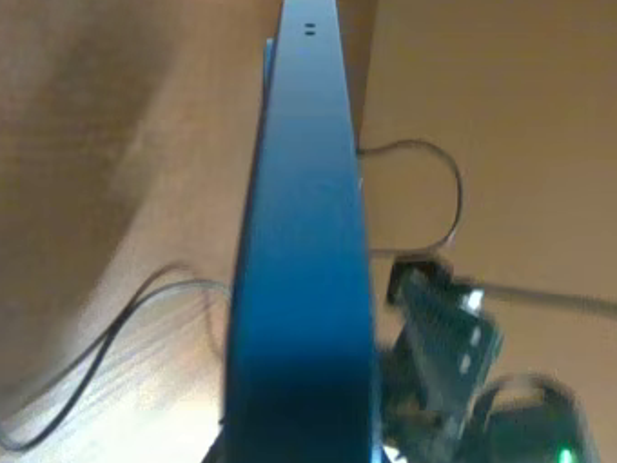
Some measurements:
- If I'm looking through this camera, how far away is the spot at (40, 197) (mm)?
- Estimated at 309 millimetres.
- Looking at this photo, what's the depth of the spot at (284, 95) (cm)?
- The spot at (284, 95) sits about 10.4 centimetres away.
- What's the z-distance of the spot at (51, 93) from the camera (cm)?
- 30.1 centimetres, roughly.
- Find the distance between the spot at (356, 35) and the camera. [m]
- The depth is 0.839 metres.
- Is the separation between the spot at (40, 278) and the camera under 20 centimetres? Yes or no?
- No
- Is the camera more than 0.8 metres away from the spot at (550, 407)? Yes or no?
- No
